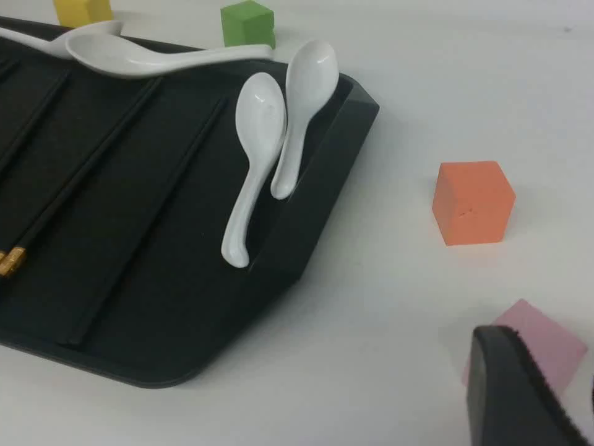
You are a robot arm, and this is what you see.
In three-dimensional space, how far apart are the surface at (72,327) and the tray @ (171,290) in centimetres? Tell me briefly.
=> About 5.4 cm apart.
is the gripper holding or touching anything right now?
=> It doesn't look like it's holding anything, though its dark tip overlaps the pink block in view.
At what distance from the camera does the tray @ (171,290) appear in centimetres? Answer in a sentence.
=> It's 32.4 cm away.
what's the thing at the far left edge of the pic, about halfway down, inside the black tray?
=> Dark chopsticks with gold-coloured ends
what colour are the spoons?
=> White
